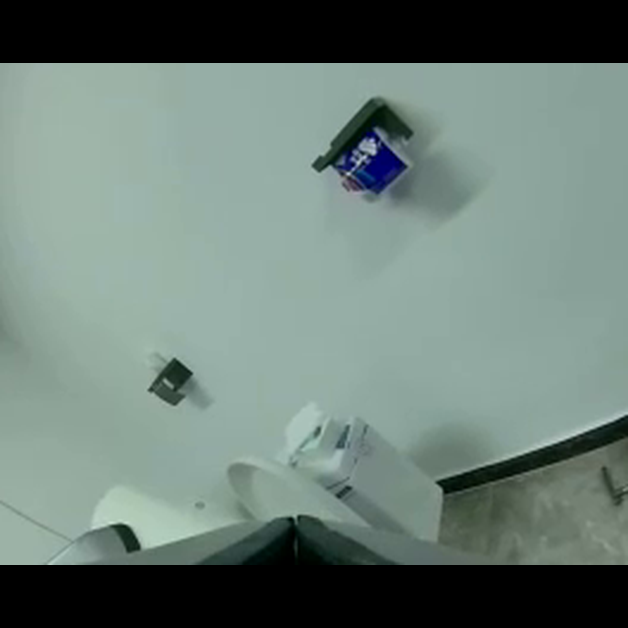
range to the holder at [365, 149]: 60 cm
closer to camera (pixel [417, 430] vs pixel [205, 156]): pixel [205, 156]
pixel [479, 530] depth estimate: 97 cm
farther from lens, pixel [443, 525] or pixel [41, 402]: pixel [41, 402]
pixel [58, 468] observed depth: 164 cm
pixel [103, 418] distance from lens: 190 cm
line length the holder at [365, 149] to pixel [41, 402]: 221 cm
